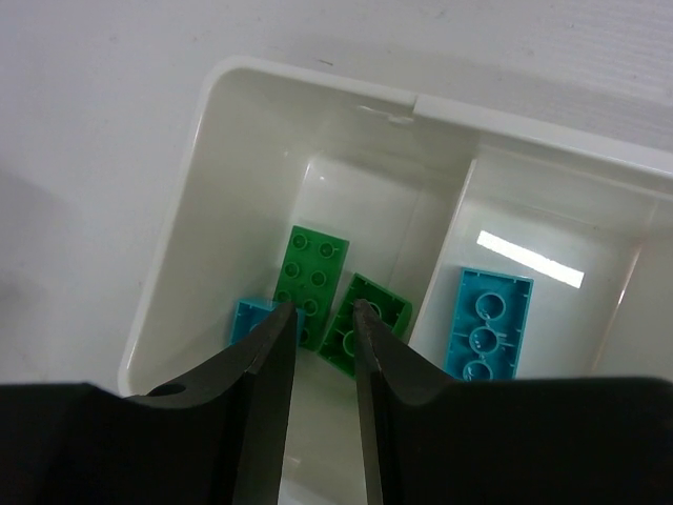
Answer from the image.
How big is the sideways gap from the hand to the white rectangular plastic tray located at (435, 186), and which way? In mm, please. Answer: 56 millimeters to the right
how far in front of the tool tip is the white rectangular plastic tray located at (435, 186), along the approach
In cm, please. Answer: 8.6 centimeters
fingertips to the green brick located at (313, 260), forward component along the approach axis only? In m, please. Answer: 0.062 meters
